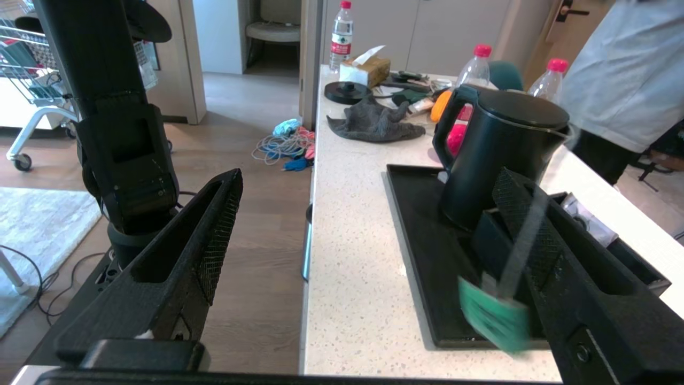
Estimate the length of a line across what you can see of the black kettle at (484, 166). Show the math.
Actual size ≈ 21.4 cm
Endpoints: (456, 226), (519, 93)
Apparent size = √((519 − 456)² + (226 − 93)²) = 147 px
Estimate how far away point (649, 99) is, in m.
0.936
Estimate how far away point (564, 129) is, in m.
0.438
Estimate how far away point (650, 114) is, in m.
0.955
